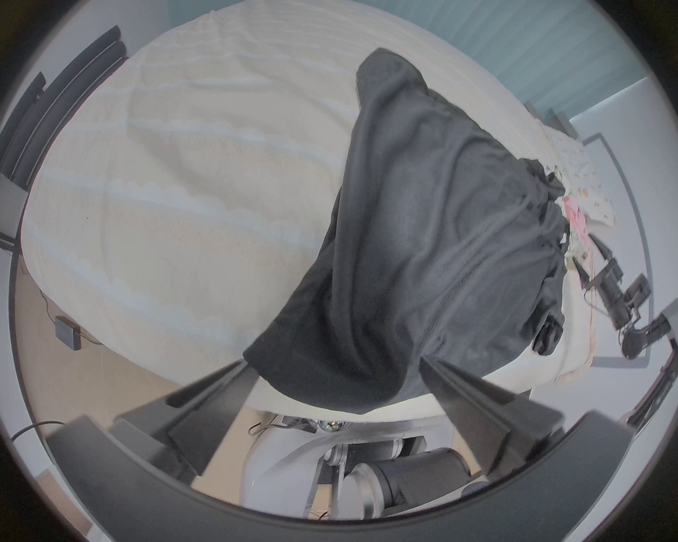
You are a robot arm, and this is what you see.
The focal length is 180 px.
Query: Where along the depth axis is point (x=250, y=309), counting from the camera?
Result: Somewhere near 10.9 cm.
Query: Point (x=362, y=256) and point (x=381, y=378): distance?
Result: About 8.3 cm, straight-line.
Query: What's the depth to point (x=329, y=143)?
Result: The depth is 13.7 cm.
